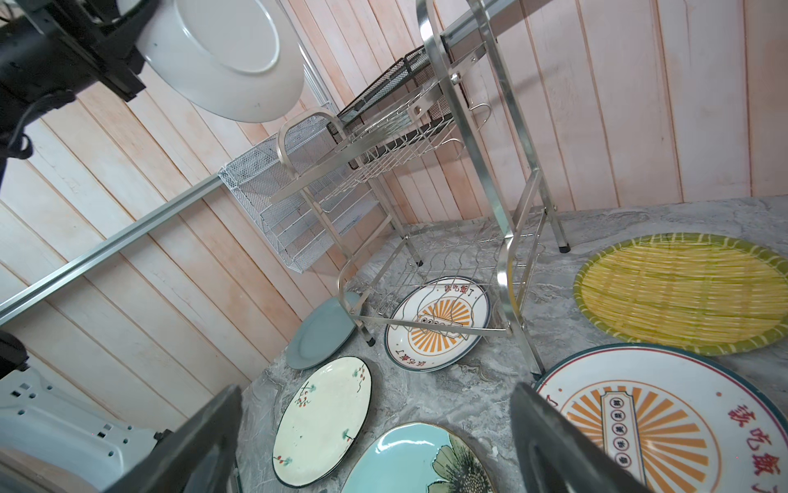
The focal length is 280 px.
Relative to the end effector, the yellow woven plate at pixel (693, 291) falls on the right.
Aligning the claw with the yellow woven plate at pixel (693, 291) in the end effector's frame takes 0.359m right and 0.099m down.
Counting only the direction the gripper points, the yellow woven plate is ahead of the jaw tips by 0.199m.
